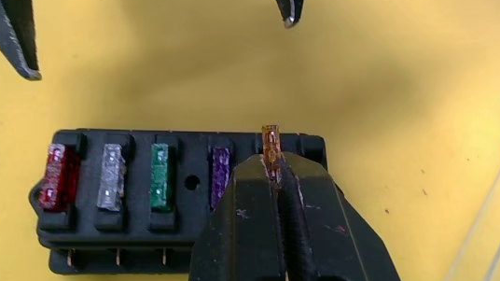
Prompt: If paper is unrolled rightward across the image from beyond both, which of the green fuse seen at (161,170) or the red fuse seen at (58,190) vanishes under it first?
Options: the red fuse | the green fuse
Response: the red fuse

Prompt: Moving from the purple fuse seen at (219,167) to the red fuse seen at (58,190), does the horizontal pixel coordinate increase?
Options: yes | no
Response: no

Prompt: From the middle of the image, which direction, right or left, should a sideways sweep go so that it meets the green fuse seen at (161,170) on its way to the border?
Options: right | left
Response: left

